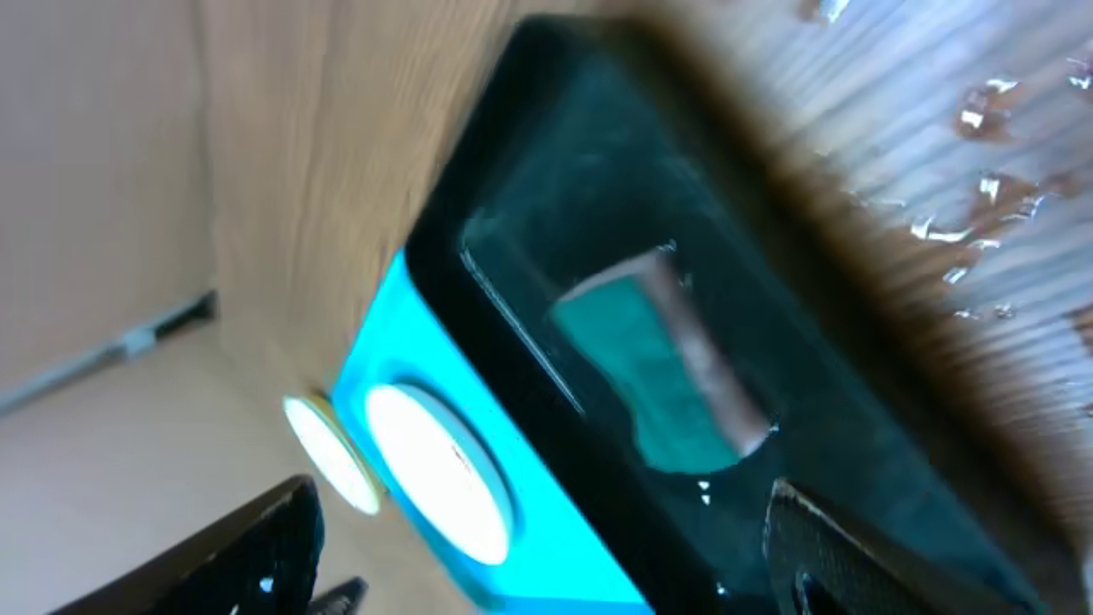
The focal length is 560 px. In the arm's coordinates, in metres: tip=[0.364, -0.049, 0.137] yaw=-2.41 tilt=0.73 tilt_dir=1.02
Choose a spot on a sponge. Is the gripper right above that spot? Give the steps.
Sponge: at (658, 383)
Going straight down, the gripper lands at: (823, 222)
Gap right in the image ≈ -0.048 m
Gap up in the image ≈ -0.102 m
Image right, in the arm's axes = (cos(yaw), sin(yaw)) = (cos(-2.41), sin(-2.41)) = (-0.744, -0.668)
Image up, in the arm's axes = (-sin(yaw), cos(yaw)) = (0.668, -0.744)
Move = gap right × image right + gap up × image up = -0.048 × (-0.744, -0.668) + (-0.102) × (0.668, -0.744) = (-0.032, 0.108) m
Goal = tip + move = (0.364, -0.049) + (-0.032, 0.108) = (0.332, 0.059) m
Distance to move = √((-0.032)² + 0.108²) = 0.113 m
Lined up (within 0.02 m)? 0.113 ≥ 0.02, so no
